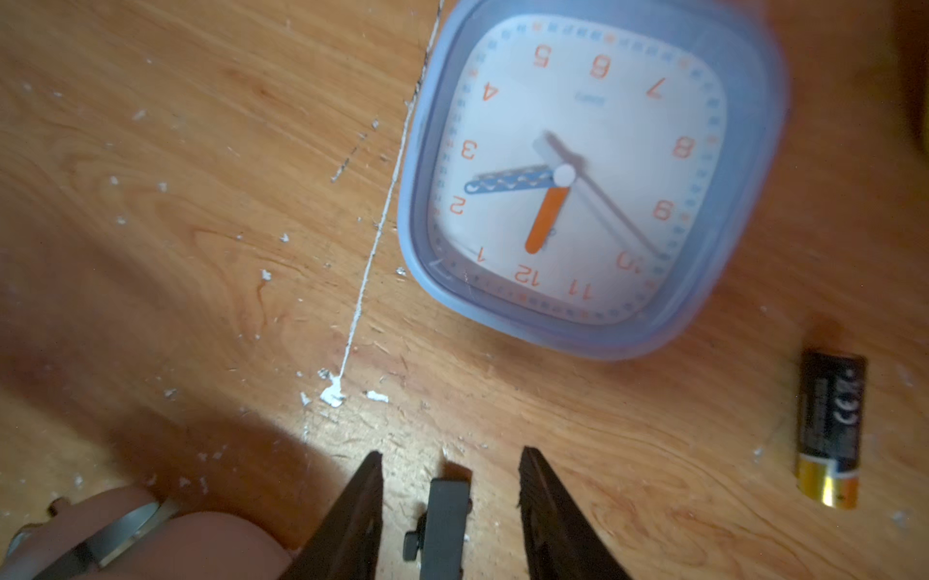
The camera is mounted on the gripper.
[request] need the TCP aimed at the blue square clock near (589,170), camera frame up or down?
[reply] Up
[request] How far is the black cover strip near (446,523) from where the fingertips are? No need to be exact.
[reply] ~6 centimeters
[request] The blue square clock near (589,170) on the left side of the tool?
[reply] No
[request] how far ahead along the gripper direction is the blue square clock near (589,170)
No need to be exact.
[reply] ~4 centimeters
[request] How far apart sideways are the gripper tips and the black-and-gold battery near (828,426), and in what direction? No need to be exact.
[reply] Right: 13 centimeters
[request] What forward advance puts the fingertips level with the black-and-gold battery near (828,426)? No need to be exact.
[reply] ~2 centimeters
